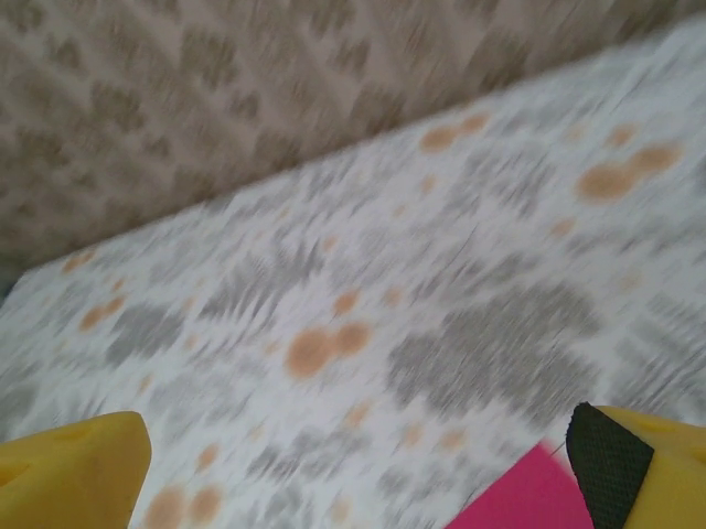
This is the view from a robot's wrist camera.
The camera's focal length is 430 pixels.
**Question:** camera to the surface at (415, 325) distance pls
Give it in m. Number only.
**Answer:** 0.35

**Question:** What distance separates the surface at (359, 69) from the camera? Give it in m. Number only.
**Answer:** 0.47

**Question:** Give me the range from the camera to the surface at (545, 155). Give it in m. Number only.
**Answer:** 0.39

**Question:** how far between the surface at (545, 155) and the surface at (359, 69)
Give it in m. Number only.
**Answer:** 0.22

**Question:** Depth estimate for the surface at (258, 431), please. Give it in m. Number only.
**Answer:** 0.35

